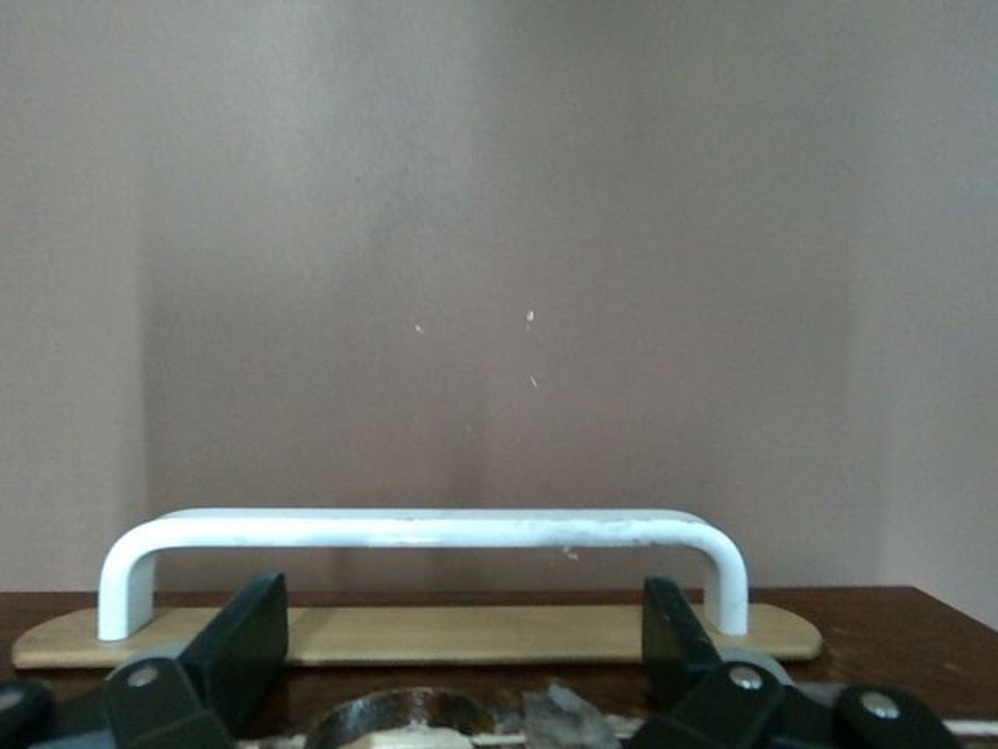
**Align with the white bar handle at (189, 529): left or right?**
left

